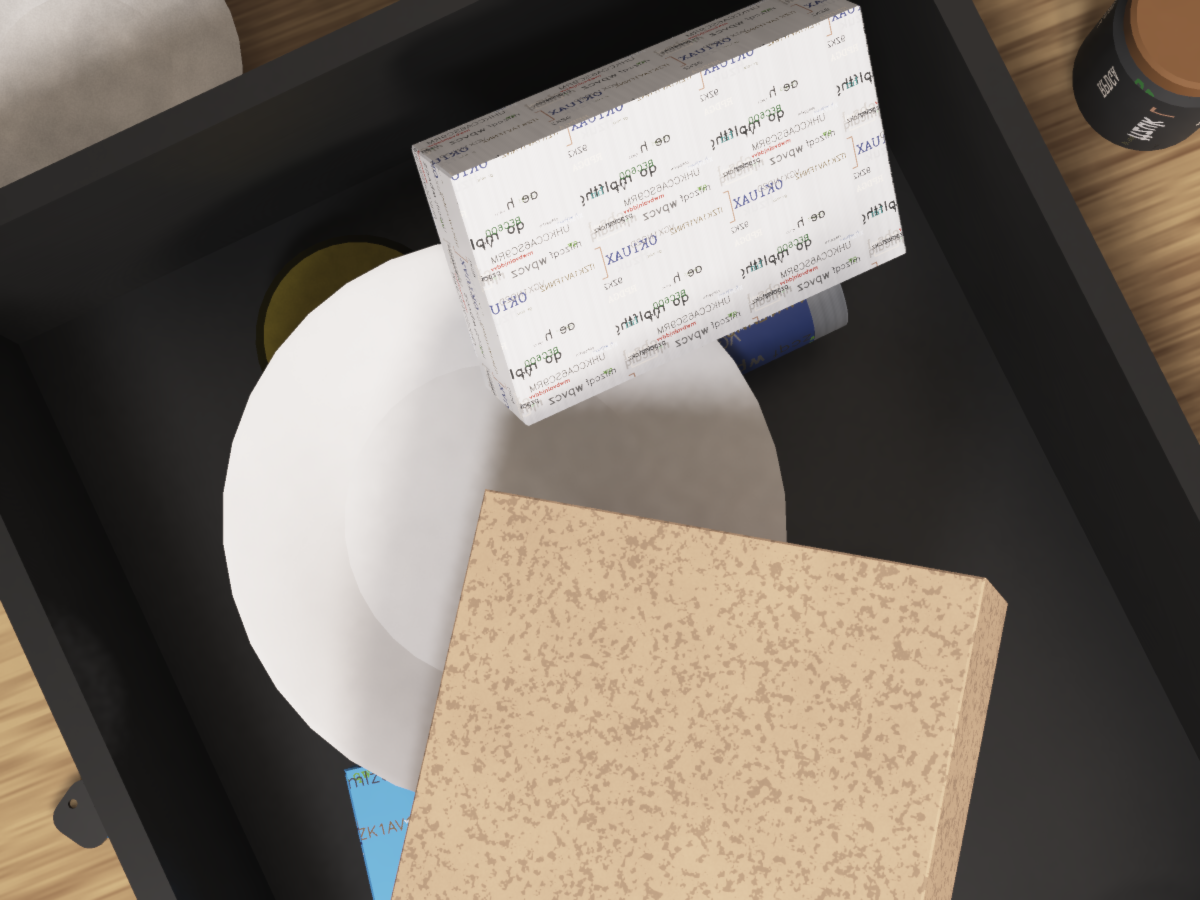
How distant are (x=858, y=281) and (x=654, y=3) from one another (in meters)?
0.150

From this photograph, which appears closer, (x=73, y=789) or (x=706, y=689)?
(x=706, y=689)

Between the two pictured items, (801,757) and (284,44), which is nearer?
(801,757)

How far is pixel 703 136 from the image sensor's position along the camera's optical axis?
2.509 ft

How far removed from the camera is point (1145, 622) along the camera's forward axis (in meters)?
0.888

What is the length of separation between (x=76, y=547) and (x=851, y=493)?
322mm

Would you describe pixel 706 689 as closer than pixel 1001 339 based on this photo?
Yes

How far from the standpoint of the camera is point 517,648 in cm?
74.1

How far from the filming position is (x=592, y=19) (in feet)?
2.811

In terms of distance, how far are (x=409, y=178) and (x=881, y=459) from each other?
237 millimetres

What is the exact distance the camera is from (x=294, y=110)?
2.592 ft

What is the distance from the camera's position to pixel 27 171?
0.927 metres

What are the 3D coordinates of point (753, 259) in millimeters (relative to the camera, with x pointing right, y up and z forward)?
(57, 70, 794)

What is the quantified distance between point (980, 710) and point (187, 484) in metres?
0.365

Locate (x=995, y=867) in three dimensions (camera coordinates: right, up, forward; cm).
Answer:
(16.6, -17.5, 90.3)

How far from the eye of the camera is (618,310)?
0.778 m

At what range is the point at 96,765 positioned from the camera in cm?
74.2
